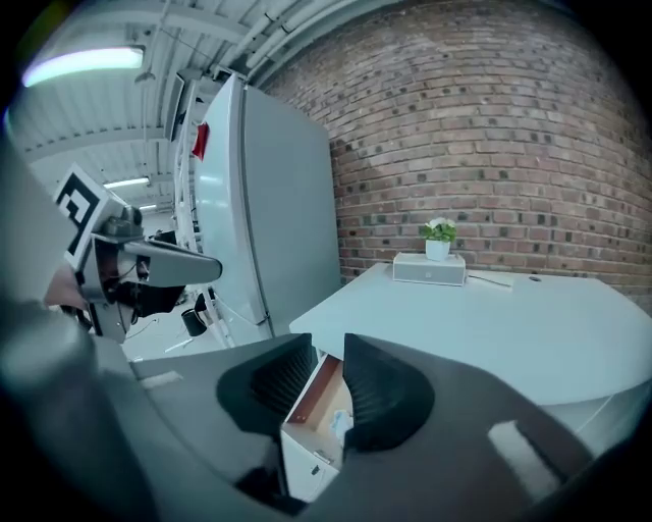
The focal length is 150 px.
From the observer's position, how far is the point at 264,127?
39.8 centimetres

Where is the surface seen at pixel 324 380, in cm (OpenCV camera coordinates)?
(-1.4, 35.7, 38.0)

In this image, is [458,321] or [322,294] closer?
[458,321]

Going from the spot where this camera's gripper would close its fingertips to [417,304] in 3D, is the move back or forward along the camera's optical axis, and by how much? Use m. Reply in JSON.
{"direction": "forward", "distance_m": 0.258}

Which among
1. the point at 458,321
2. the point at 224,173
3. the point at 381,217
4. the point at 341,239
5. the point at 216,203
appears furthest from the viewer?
the point at 341,239

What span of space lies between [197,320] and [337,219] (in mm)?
1668

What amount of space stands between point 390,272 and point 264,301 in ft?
1.62

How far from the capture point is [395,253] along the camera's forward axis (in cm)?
71.9

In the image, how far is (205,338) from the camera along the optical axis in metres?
1.18

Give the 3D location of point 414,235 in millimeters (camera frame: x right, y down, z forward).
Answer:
(387, -106, 649)

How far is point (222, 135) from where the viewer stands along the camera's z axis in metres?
0.32

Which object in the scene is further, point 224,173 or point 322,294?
point 322,294

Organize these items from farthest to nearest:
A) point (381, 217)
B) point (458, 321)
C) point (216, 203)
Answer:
1. point (381, 217)
2. point (216, 203)
3. point (458, 321)

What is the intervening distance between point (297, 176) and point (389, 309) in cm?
55.5

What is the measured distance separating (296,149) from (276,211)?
0.28 m

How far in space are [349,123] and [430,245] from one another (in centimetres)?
74.9

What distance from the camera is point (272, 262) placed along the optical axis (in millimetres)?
484

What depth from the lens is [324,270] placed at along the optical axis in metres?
0.73

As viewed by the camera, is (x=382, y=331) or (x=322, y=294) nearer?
(x=382, y=331)

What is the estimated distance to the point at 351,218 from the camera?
2.678 feet

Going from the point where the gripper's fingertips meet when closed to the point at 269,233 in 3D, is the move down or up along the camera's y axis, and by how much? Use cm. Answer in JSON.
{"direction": "up", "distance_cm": 13.0}

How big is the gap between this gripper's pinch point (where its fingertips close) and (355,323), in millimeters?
249

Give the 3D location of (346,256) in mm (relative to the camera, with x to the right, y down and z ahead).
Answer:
(103, -11, 890)

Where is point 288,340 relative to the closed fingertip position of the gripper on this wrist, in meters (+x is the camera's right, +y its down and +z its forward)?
(-0.018, -0.002, -0.018)

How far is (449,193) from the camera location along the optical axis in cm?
51.7

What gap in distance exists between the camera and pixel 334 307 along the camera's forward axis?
0.41 m

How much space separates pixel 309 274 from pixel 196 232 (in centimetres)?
63.6
